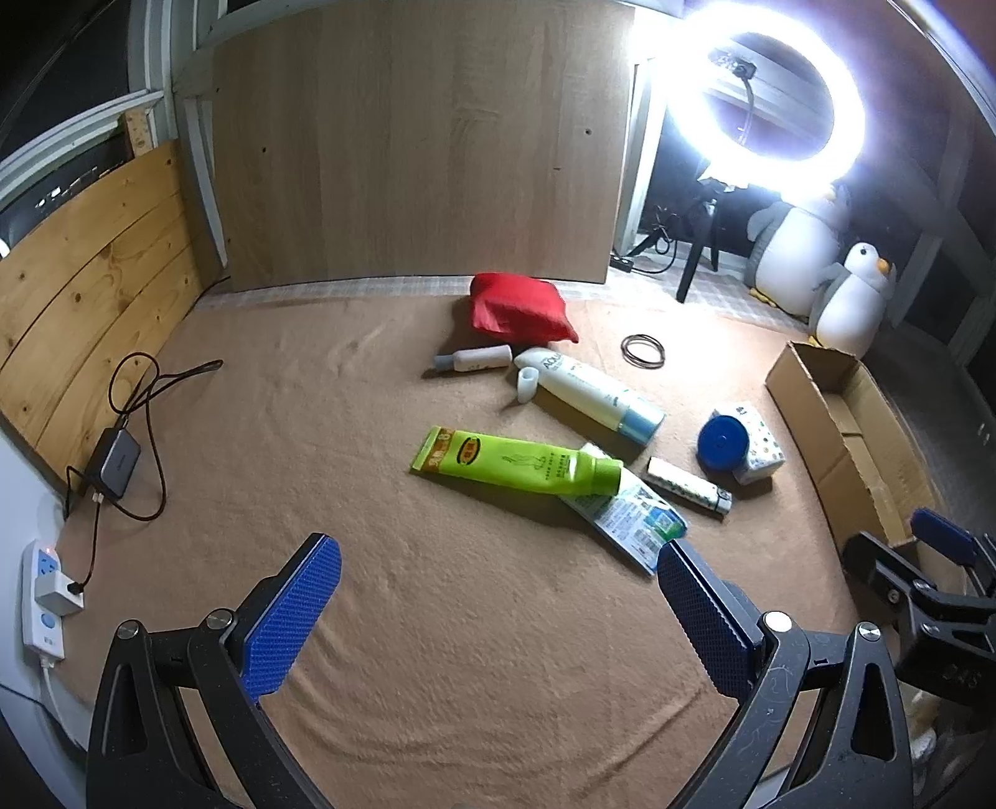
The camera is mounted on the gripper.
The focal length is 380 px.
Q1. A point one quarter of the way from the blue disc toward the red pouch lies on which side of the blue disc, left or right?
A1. left

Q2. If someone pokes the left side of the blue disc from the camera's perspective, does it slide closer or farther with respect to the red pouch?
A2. farther

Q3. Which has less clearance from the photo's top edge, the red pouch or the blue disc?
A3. the red pouch

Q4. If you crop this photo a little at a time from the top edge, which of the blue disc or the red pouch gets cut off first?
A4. the red pouch

